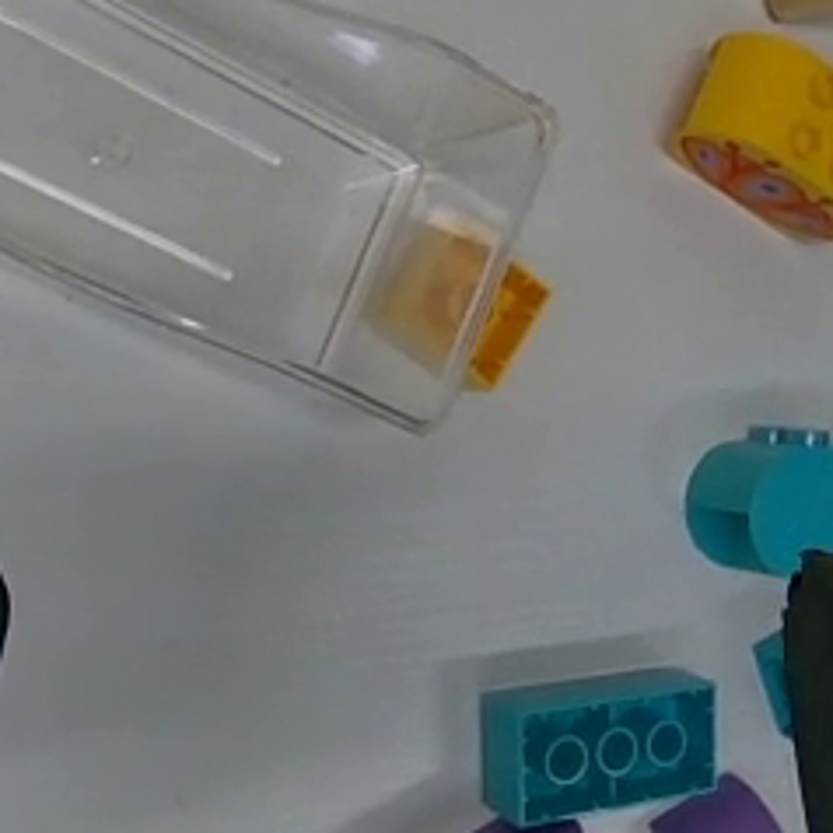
(1) Would it be wrong to say the small teal brick located at 624,740 is in the right half of the picture?
Solution: No
(2) If this photo were cropped to just its left half, would most of the small teal brick located at 624,740 survive the crop?
Solution: No
